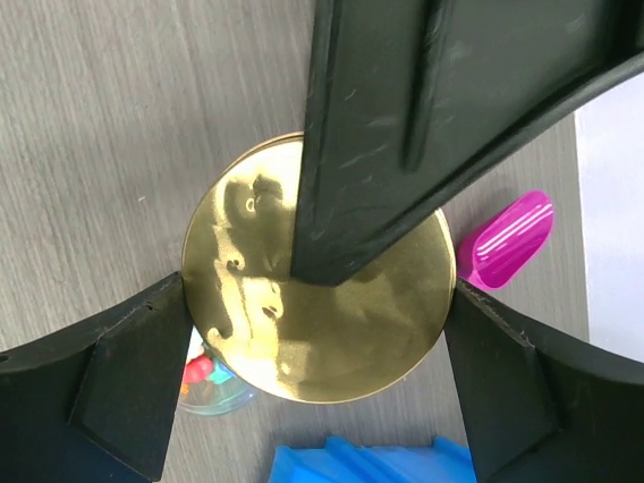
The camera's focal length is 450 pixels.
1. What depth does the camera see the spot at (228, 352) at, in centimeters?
13.7 cm
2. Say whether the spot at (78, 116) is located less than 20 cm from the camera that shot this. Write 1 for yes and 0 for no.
0
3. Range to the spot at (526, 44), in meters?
0.084 m
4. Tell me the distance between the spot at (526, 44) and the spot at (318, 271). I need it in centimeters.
6.4 cm
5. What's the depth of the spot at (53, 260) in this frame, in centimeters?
27.1 cm
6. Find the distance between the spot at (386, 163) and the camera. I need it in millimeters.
94 mm
